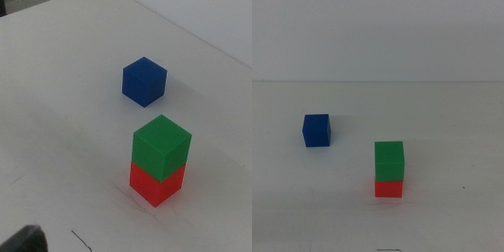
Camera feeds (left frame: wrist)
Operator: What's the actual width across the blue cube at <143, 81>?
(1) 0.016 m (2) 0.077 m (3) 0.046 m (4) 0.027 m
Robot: 2
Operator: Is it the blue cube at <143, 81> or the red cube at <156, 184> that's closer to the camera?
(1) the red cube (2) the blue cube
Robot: 1
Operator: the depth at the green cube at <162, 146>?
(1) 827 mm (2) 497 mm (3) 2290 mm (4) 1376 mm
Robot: 2
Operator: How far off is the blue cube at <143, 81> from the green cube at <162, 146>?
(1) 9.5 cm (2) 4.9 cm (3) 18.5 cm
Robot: 3
